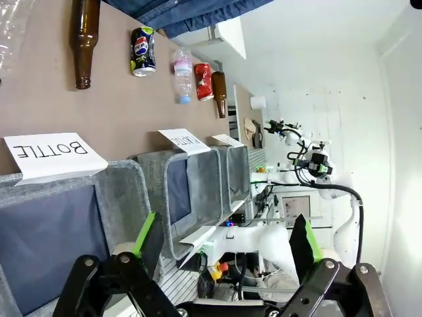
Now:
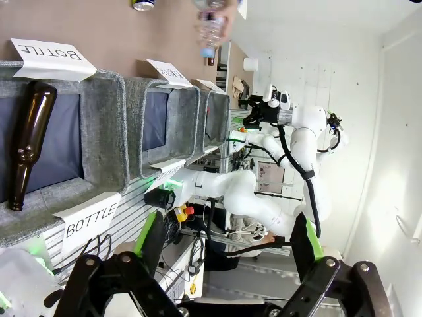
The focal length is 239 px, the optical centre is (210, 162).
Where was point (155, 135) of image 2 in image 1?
[180, 205]
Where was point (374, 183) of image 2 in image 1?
[400, 193]
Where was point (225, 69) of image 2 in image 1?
[233, 111]
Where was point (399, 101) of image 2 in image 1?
[408, 105]
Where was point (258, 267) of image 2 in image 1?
hidden
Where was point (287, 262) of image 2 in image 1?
hidden
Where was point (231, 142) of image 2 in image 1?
[253, 185]
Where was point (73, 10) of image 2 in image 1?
[69, 92]
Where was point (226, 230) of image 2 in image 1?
[261, 273]
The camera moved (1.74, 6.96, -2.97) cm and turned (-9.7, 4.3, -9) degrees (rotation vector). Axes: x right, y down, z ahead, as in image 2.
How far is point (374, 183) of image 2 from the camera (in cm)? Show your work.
In image 1: (400, 193)
Lens distortion: too large to triangulate
Estimated depth ≈ 276.5 cm
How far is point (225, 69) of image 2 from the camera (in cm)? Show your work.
In image 1: (233, 111)
Lens distortion: small
Corrected for the turn = (233, 111) rotated by (9.7, -4.3, 9) degrees = (227, 70)
Disparity in x = 227 − 225 = 2 px, too small to triangulate
Estimated depth ≈ 201.2 cm
